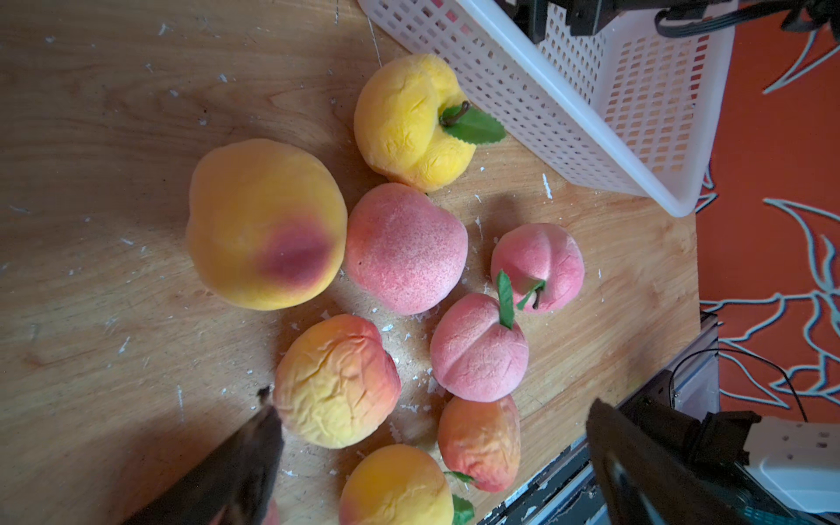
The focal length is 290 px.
the leaf seen at x=503, y=281 ahead of fingertips along the tool axis: 4 in
the basket seen at x=608, y=103 left/right from fingers: 8 in to the right
L/R offset from the fingertips to the leaf seen at x=503, y=281: 2 in to the right
fingertip-to-yellow-orange peach seen at x=337, y=385 lateral offset: 2 in to the left
